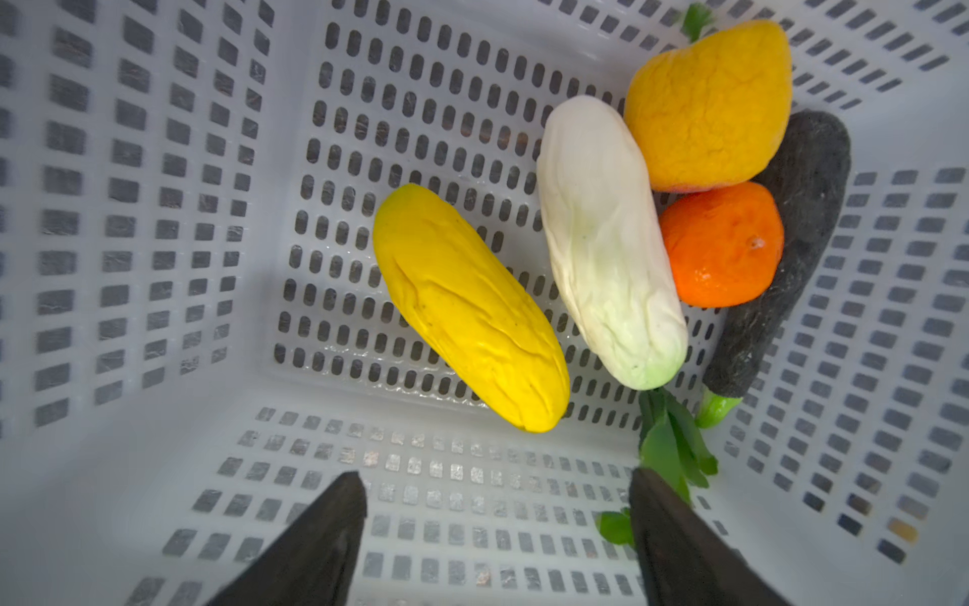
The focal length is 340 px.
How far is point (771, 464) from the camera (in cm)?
18.4
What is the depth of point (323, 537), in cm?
7.3
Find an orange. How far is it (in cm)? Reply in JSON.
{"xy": [721, 228], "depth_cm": 15.2}
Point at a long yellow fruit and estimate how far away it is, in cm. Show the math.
Location: (459, 297)
Edge pixels: (381, 205), (560, 417)
Apparent size = sqrt((560 - 381)^2 + (417 - 205)^2) = 277 px
Actual size: about 11.4 cm
Distance = focal length * actual size / apparent size = 340 * 11.4 / 277 = 14.0 cm
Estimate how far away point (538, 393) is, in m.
0.145
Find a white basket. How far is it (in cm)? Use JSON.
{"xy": [210, 131], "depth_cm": 13.1}
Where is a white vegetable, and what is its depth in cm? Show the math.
Location: (607, 251)
Edge pixels: (570, 99), (642, 388)
Apparent size = sqrt((642 - 570)^2 + (388 - 99)^2) = 298 px
Actual size: about 12.7 cm
Distance = focal length * actual size / apparent size = 340 * 12.7 / 298 = 14.5 cm
